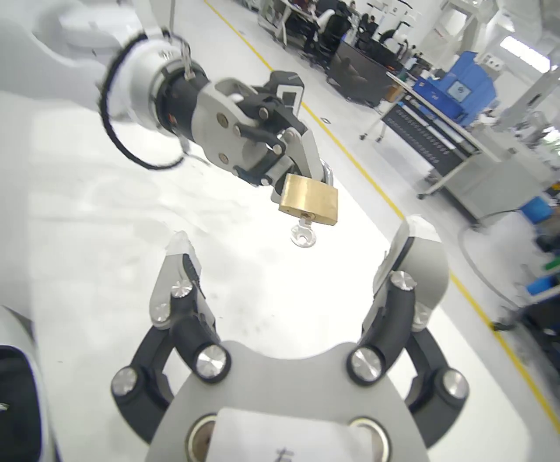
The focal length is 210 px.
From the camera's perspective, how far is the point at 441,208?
8.512 feet

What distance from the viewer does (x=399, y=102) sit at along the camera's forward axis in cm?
249.2

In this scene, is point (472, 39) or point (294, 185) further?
point (472, 39)

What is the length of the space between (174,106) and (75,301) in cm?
24.9

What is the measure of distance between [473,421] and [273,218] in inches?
19.58

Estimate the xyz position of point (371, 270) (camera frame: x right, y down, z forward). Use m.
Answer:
(0.182, 0.098, 0.429)

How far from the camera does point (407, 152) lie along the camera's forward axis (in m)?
3.347

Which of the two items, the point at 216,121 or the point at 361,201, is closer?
the point at 216,121

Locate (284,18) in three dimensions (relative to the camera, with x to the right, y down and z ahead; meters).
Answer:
(0.021, -3.943, 3.786)

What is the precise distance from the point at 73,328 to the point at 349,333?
0.365 meters

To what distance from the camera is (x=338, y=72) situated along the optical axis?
359.6 cm

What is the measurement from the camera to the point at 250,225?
37.8 cm

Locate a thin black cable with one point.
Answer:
[148, 166]

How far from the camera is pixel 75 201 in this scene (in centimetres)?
28.5

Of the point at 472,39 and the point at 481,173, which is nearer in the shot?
the point at 481,173

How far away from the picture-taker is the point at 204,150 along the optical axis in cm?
19.5

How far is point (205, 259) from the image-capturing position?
31.1cm

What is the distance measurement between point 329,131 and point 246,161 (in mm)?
2727
